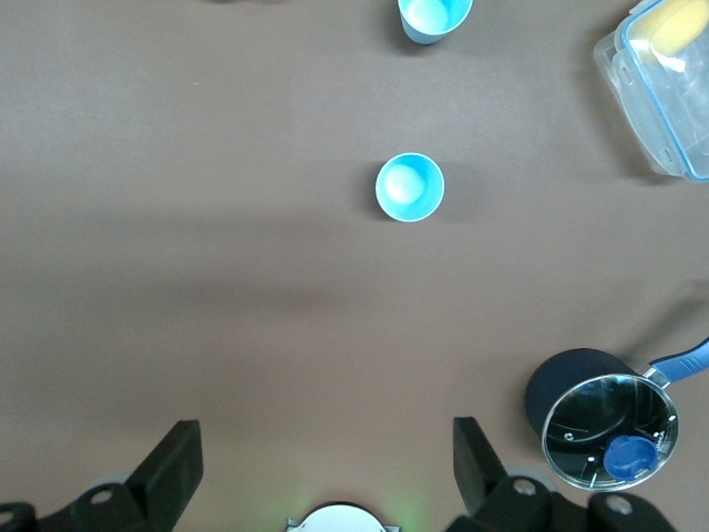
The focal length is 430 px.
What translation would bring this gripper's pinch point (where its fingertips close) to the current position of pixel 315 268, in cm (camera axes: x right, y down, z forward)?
(-4.7, -5.8, 43.1)

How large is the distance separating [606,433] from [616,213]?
289 millimetres

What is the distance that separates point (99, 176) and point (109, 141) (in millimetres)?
50

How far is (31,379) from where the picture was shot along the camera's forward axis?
656 millimetres

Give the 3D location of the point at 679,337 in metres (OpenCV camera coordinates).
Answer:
(0.452, 0.098, 0.595)

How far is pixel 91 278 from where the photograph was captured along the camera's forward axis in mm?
613

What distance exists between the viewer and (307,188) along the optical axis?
1.867 feet

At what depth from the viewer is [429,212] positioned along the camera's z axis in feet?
1.705

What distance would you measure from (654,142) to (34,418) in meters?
0.955

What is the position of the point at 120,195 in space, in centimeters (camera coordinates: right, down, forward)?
(-32.4, -9.8, 58.1)

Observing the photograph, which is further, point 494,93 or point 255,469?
point 255,469

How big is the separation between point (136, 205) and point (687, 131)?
0.679 meters

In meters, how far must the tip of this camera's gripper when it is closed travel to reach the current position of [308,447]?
0.552

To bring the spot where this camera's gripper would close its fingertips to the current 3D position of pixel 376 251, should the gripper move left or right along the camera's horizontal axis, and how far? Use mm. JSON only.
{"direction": "right", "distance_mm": 36}

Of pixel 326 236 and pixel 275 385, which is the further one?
pixel 275 385

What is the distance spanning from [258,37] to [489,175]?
0.337m

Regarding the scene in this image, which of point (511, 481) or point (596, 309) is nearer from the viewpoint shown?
point (511, 481)

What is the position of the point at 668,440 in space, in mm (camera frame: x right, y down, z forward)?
(397, 221, 542)

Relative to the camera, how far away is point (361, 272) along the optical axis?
1.947 feet

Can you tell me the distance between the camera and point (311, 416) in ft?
2.140

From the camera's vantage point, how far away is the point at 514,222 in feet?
1.863

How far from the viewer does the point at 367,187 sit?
56.6 cm

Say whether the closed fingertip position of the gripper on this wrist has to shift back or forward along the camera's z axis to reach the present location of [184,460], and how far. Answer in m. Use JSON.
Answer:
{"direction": "back", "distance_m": 0.029}

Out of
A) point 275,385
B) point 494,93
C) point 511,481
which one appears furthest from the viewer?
point 275,385

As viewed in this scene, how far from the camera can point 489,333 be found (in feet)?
1.991

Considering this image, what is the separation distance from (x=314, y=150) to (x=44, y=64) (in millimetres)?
360

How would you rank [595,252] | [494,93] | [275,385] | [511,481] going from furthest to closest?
1. [275,385]
2. [595,252]
3. [494,93]
4. [511,481]
